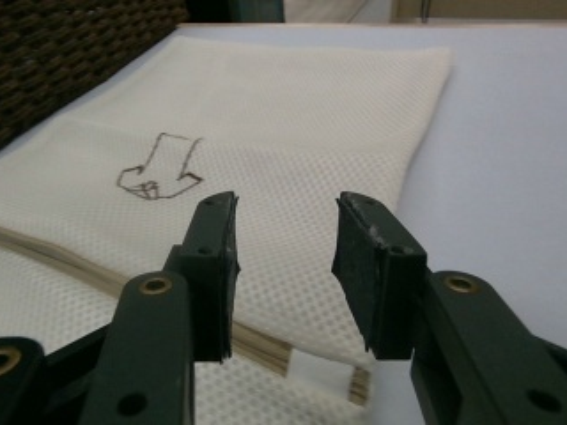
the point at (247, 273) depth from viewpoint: 18.1 cm
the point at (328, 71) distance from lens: 34.0 cm
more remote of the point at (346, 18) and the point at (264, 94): the point at (346, 18)
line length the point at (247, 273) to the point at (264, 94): 19.0 cm
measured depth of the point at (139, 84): 37.1 cm
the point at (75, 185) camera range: 25.6 cm
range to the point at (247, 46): 40.0 cm
